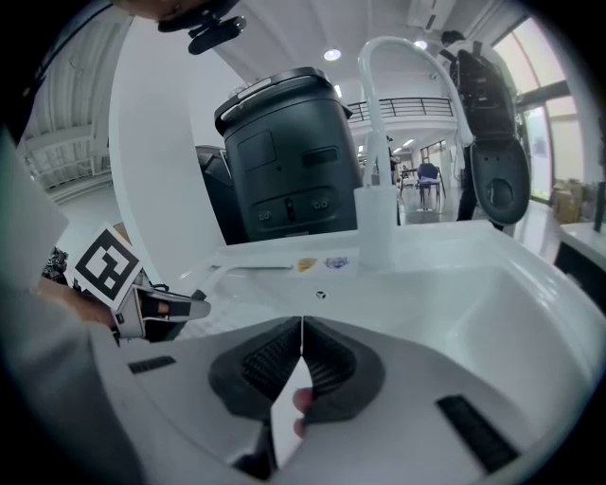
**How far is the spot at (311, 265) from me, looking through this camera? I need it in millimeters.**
The estimated depth of the spot at (311, 265) from the camera is 248 mm.

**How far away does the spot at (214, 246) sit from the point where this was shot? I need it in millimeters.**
From the lens, the spot at (214, 246) is about 422 mm away.

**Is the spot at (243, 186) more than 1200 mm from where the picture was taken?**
no

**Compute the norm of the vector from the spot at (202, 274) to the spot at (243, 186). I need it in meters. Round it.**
The spot at (202, 274) and the spot at (243, 186) are 0.38 m apart.

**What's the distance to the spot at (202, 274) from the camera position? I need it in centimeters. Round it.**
In camera coordinates, the spot at (202, 274) has a depth of 32 cm.

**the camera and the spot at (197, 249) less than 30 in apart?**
yes

